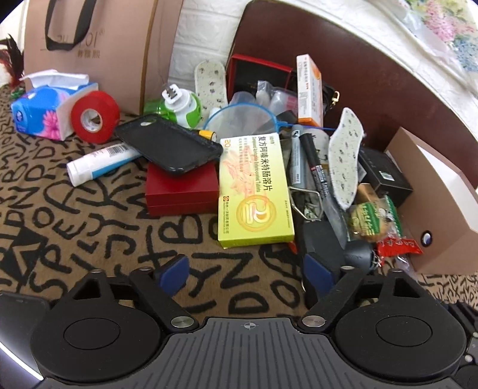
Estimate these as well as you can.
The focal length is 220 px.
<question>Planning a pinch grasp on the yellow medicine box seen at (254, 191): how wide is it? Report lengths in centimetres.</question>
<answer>6.6 cm</answer>
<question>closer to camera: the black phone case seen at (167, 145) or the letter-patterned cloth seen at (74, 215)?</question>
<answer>the letter-patterned cloth</answer>
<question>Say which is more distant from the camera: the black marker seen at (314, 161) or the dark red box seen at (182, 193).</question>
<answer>the black marker</answer>
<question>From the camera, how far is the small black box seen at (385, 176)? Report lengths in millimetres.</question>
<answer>296 mm</answer>
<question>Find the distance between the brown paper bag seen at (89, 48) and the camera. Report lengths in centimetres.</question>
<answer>21.5 cm</answer>
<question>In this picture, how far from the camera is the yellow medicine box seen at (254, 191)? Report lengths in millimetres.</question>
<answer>210 mm</answer>
